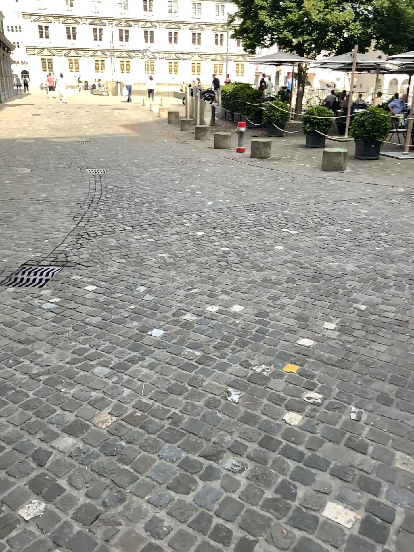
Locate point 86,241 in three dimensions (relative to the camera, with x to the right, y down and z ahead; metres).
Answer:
(-1.31, -0.31, 5.00)

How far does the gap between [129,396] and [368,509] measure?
1240 mm

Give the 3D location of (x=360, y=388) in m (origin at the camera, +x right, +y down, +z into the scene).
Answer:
(0.82, 0.63, 2.45)

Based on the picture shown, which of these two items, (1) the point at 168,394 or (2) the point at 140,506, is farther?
(1) the point at 168,394

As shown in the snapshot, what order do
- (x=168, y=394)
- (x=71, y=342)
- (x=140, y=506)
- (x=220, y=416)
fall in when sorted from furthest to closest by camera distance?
(x=71, y=342), (x=168, y=394), (x=220, y=416), (x=140, y=506)

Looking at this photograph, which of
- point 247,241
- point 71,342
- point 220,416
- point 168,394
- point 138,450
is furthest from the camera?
point 247,241

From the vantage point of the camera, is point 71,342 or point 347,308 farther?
point 347,308

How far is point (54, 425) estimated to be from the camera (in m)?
2.18

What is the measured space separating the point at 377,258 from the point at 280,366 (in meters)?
2.27

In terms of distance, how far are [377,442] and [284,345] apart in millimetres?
926

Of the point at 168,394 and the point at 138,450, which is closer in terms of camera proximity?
the point at 138,450

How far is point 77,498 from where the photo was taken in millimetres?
1775

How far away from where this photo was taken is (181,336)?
303 centimetres

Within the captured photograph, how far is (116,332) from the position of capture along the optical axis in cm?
309

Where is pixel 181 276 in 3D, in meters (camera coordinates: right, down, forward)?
(-0.22, 0.05, 4.05)

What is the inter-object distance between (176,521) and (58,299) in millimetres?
2317

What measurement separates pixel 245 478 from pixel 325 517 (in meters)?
0.34

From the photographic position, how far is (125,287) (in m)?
3.84

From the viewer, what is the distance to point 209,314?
3.32 m

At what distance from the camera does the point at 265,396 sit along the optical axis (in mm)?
2398

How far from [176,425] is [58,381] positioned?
0.76 metres

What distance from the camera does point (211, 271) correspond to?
4.13m

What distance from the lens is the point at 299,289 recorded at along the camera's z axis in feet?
12.3
